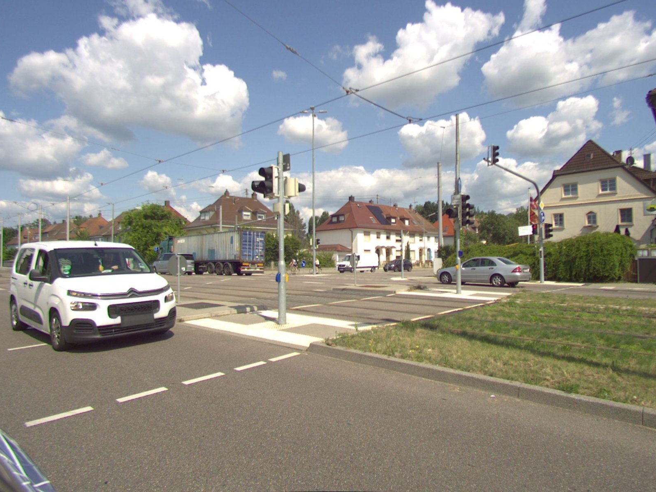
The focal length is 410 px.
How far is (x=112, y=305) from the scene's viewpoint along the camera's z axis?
712 cm

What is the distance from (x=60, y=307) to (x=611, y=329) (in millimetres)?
9708

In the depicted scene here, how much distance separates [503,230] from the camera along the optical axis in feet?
176

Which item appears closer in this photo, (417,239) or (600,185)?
(600,185)

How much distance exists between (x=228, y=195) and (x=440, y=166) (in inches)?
1487

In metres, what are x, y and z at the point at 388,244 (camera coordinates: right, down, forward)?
(10.12, -0.21, 68.49)

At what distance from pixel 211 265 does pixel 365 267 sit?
1925cm

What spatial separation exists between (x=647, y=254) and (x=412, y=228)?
54.7 meters

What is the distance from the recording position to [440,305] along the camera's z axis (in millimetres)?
11455

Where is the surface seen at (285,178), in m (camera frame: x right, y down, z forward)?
(-0.89, -1.37, 8.54)

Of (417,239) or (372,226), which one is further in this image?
(417,239)

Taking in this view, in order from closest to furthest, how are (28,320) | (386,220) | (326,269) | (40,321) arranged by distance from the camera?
1. (40,321)
2. (28,320)
3. (326,269)
4. (386,220)

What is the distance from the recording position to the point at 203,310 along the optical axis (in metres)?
9.73

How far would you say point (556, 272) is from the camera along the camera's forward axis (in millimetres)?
22503

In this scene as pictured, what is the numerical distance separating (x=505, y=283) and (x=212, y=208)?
50.1 m

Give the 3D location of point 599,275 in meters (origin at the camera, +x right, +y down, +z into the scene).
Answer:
(14.89, 1.59, 22.28)

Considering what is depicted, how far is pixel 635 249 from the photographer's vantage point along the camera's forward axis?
20.4m

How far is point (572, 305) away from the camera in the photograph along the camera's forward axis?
431 inches

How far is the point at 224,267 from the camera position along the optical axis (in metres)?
34.7

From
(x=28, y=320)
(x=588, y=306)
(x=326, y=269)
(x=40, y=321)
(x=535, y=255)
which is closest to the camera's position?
(x=40, y=321)

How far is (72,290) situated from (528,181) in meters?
21.0

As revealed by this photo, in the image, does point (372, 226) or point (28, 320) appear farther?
point (372, 226)

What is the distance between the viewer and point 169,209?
75.3 meters
